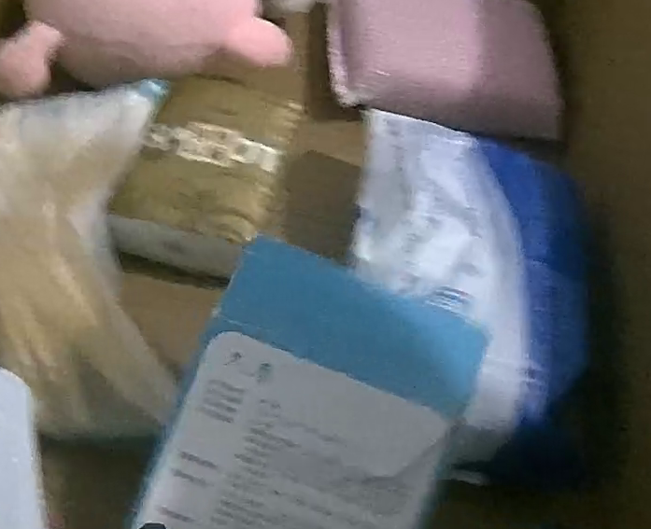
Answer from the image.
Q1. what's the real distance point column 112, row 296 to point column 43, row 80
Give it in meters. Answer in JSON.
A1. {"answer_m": 0.102}

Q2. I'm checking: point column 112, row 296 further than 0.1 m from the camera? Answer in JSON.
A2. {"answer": true}

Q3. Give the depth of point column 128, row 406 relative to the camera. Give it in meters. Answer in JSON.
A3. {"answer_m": 0.198}

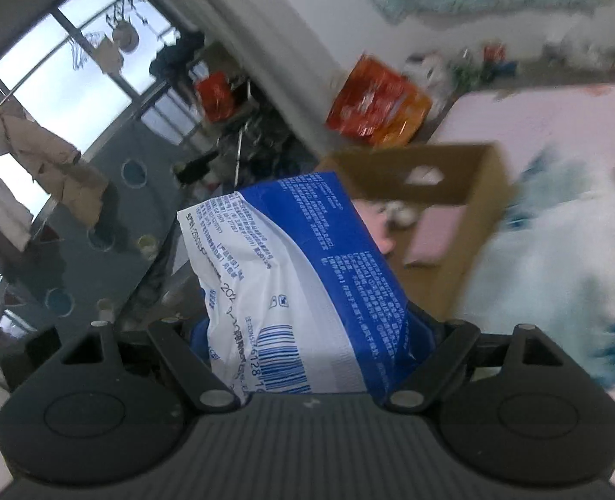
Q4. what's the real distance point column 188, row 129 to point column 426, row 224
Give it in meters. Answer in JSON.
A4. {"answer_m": 2.731}

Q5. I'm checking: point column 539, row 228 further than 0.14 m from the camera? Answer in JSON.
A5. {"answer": true}

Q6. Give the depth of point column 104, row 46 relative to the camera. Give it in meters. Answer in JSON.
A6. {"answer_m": 2.094}

